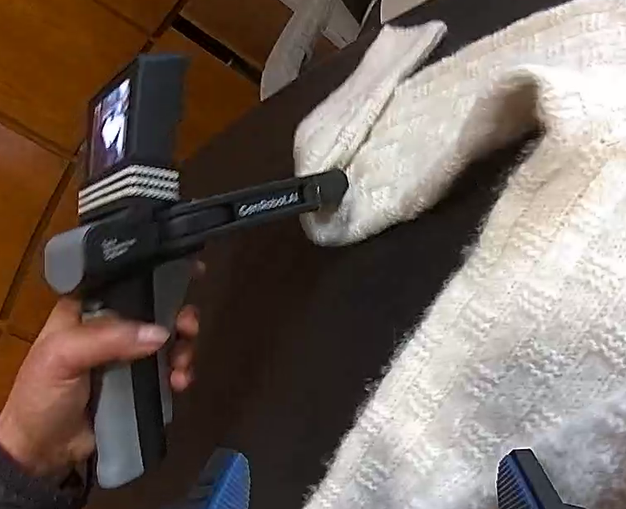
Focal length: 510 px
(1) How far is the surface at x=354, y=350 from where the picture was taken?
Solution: 25.8cm
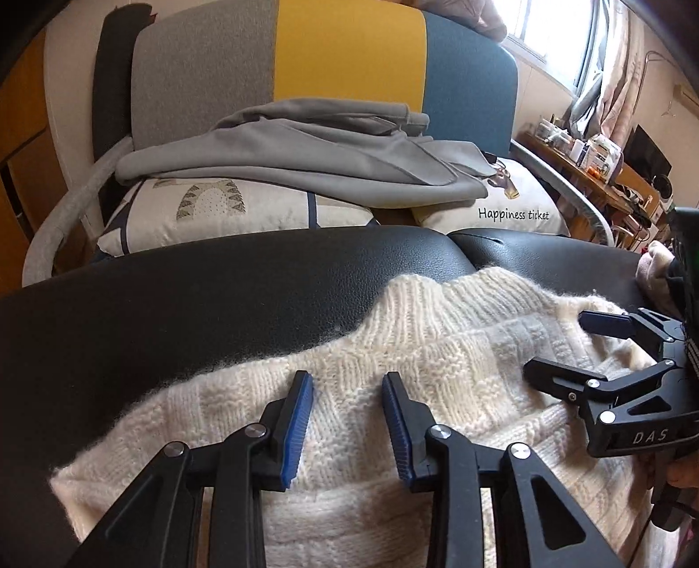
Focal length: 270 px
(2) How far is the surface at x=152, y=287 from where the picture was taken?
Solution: 15.8cm
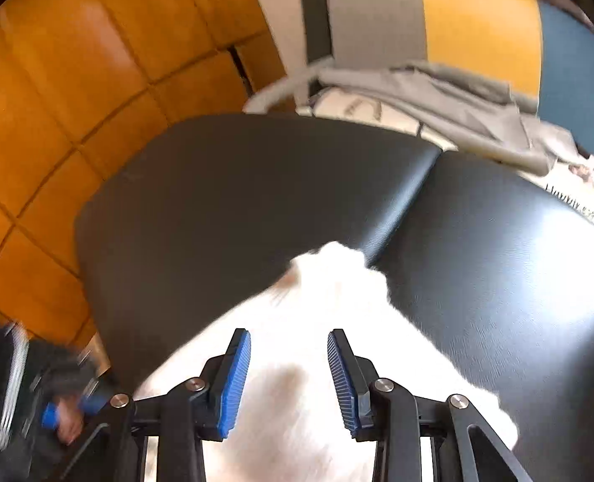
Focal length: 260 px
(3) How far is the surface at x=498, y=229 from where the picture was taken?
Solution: 23.9cm
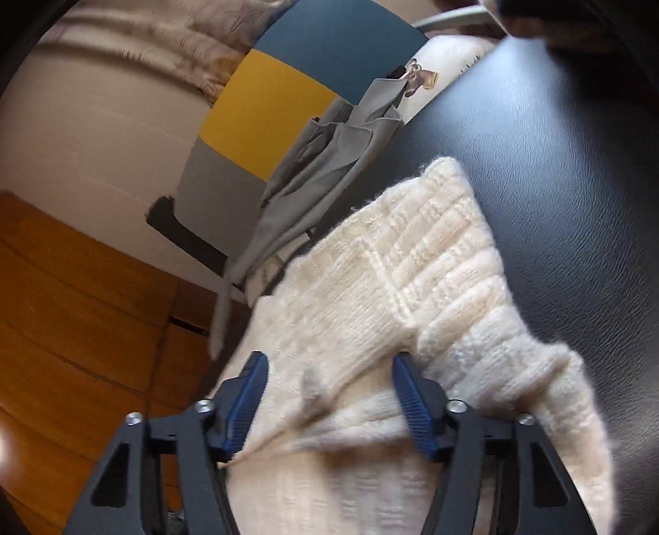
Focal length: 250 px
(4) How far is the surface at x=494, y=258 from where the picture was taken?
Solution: 9.9cm
